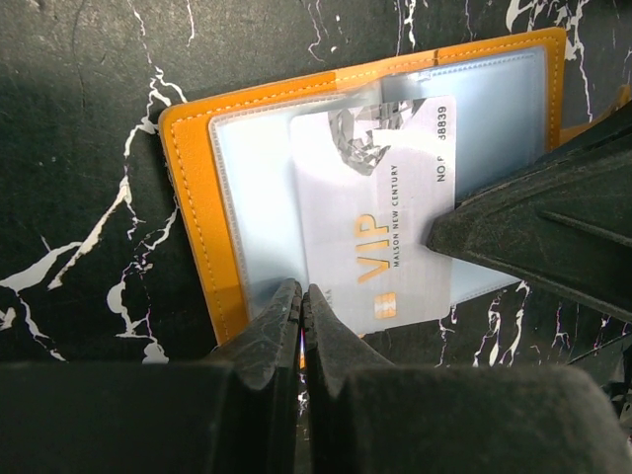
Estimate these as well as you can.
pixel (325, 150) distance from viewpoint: 5.3 in
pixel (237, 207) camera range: 5.1 in
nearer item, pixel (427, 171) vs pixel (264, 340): pixel (264, 340)
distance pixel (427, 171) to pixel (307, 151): 1.8 in
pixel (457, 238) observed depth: 5.8 in
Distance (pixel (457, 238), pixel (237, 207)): 2.9 in
